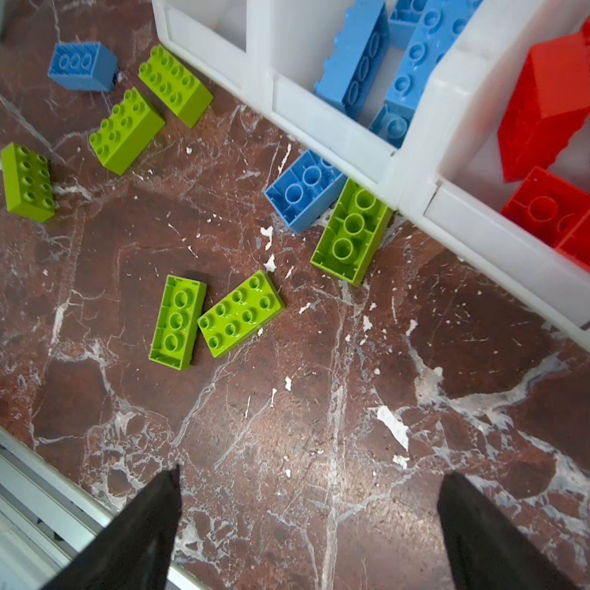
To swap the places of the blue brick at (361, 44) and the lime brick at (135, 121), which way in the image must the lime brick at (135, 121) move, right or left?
Right.
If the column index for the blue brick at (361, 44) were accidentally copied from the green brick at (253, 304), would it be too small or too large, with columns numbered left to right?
Too small.
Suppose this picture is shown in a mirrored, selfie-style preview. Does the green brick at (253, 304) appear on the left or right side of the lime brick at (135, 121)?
Left.
